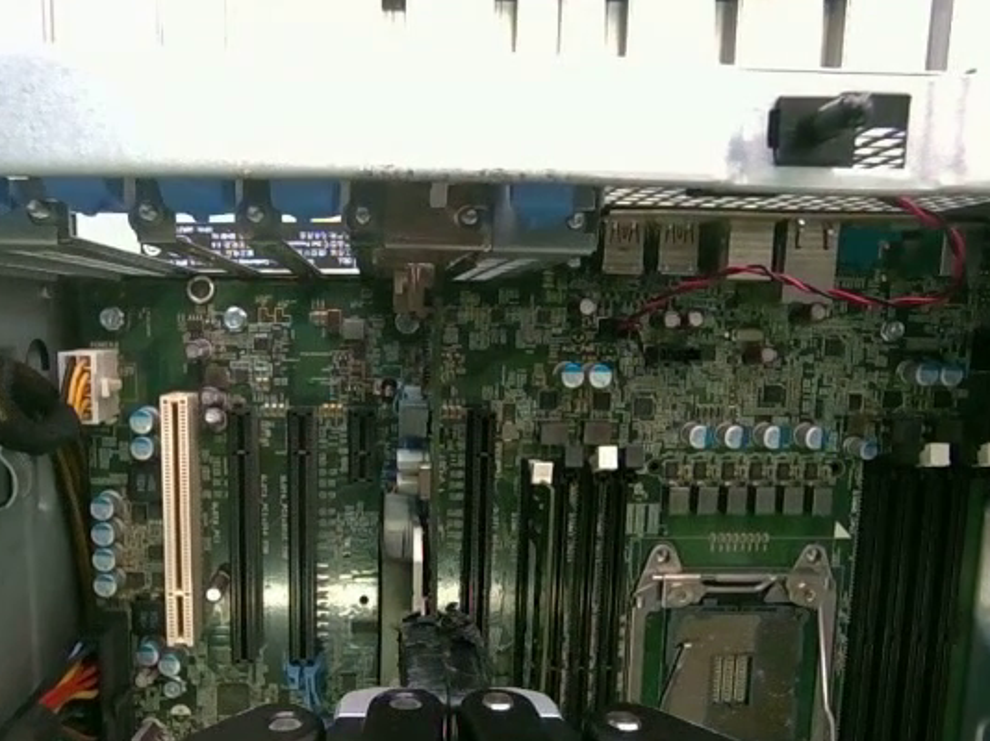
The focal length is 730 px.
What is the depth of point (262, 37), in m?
0.26
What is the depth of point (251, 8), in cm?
25.5
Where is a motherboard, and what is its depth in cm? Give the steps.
Location: (553, 462)
Opposite edges: (92, 479), (861, 513)
Apparent size = √((861 − 92)² + (513 − 479)²) = 770 px
True size ≈ 27.5 cm
Depth = focal length × true size / apparent size = 730 × 27.5 / 770 = 26.1 cm
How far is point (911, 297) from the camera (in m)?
0.25
